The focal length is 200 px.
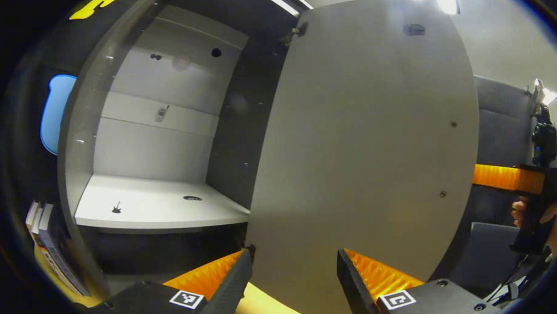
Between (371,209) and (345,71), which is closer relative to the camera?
(371,209)

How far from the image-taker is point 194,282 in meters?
0.09

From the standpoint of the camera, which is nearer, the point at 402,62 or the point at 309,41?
the point at 402,62

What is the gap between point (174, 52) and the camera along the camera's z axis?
18.16 inches

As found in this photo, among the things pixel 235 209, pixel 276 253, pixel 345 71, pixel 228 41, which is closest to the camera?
pixel 345 71

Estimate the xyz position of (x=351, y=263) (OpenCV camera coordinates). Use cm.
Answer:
(4.8, 8.2, 10.8)

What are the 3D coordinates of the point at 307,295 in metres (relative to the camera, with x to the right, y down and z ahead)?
(0.051, 0.307, 0.288)

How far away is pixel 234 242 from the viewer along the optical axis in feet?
1.47

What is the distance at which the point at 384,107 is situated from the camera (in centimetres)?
24.5

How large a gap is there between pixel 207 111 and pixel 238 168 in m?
0.27

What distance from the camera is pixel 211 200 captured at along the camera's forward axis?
0.47 metres

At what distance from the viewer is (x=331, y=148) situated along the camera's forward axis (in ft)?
0.98

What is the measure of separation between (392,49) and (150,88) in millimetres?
601

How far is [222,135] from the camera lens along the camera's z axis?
582 millimetres

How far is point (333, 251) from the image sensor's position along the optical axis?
0.27 m

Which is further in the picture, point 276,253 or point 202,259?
point 202,259

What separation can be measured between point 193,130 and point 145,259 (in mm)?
460

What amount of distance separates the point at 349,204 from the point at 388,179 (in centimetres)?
7.2

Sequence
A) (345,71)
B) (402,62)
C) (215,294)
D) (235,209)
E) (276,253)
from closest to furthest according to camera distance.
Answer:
(215,294) < (402,62) < (345,71) < (276,253) < (235,209)

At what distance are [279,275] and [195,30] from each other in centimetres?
81.8

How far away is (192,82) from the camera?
0.54 m

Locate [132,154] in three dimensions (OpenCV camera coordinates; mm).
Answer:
(-424, -12, 451)

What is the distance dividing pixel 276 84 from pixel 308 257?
412 mm
